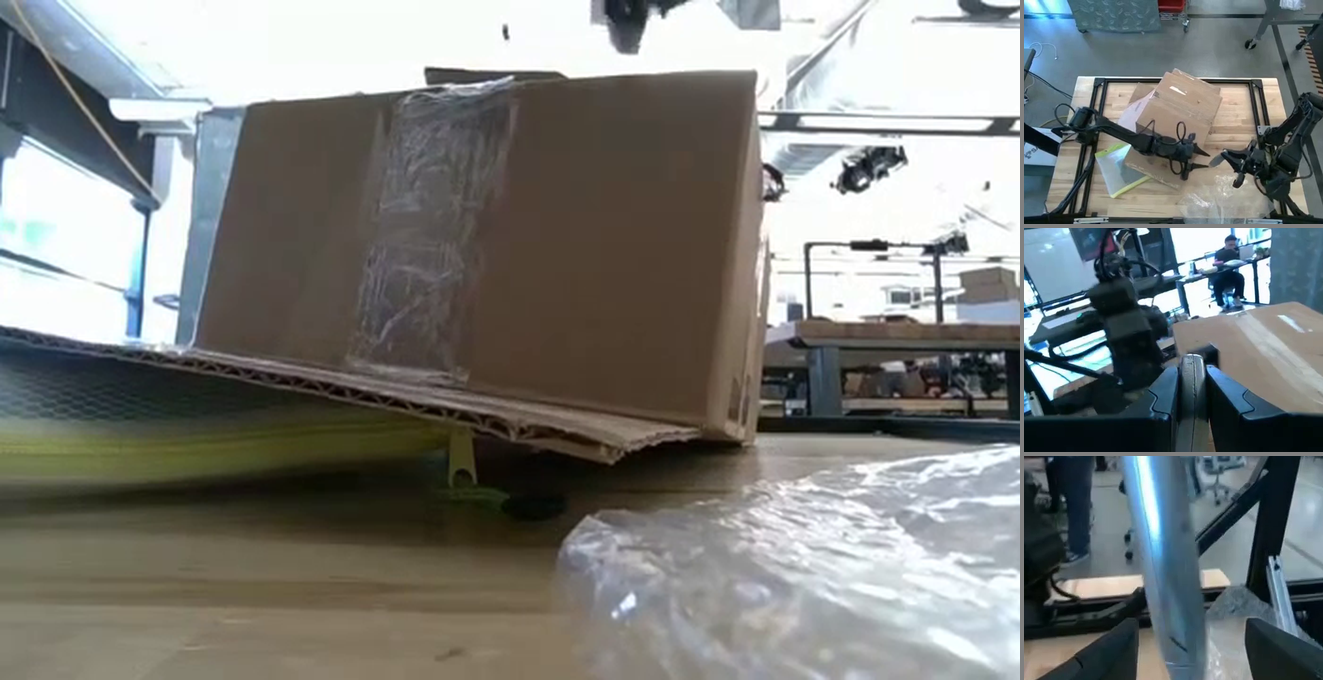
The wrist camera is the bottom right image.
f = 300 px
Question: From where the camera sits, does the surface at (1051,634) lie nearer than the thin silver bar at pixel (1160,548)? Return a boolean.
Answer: False

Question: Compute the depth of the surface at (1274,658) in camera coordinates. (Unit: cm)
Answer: 8.4 centimeters

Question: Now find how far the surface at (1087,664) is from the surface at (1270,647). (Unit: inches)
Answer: 2.0 inches

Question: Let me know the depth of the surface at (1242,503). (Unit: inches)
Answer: 16.9 inches

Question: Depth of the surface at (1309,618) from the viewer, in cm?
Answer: 57.0 centimeters

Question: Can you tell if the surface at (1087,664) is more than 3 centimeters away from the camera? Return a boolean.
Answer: True

